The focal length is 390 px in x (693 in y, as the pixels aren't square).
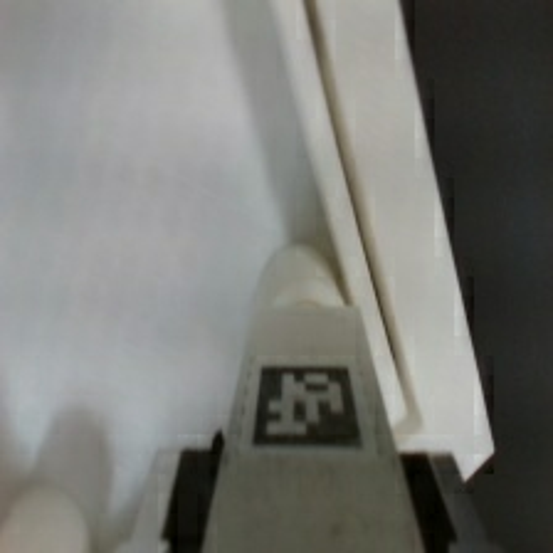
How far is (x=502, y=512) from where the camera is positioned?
0.573 feet

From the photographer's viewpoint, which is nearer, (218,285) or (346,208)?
(346,208)

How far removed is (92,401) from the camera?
153 millimetres

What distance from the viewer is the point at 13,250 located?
141 millimetres

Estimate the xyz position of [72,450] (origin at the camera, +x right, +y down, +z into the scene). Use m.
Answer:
(-0.082, 0.040, 0.156)

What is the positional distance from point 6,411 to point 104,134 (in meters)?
0.074

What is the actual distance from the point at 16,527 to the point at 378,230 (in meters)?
0.143

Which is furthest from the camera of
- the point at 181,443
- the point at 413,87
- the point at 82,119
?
the point at 181,443

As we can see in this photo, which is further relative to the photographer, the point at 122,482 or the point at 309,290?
the point at 122,482

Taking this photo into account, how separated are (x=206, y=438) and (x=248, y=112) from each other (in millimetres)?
75

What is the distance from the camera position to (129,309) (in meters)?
0.148

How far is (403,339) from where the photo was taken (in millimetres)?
128

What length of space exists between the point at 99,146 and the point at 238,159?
0.048 meters

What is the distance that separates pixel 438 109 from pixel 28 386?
0.543 ft

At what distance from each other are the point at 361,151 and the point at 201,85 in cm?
5.8

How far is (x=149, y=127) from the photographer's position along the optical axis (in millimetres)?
137

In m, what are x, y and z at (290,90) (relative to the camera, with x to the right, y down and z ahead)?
(0.003, -0.036, 0.138)

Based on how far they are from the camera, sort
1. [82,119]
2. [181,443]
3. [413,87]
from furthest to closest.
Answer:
[181,443]
[82,119]
[413,87]

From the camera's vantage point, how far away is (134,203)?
0.141 meters

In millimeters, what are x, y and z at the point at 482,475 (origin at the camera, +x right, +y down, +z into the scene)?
(88, 50, 171)

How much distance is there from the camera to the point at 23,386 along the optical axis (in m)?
0.150

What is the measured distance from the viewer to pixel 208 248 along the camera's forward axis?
145mm
